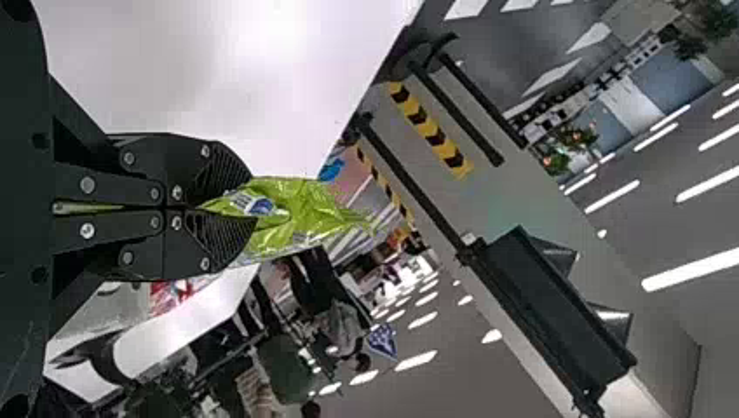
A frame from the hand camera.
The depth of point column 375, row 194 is 5.60 meters.
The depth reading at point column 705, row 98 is 10.58 meters.
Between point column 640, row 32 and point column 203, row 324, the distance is 6.40 meters.
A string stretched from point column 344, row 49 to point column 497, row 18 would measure 2.84 meters.
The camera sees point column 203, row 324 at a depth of 1.50 meters.
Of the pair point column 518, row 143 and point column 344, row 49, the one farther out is point column 518, row 143.
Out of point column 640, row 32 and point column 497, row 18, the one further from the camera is point column 640, row 32.
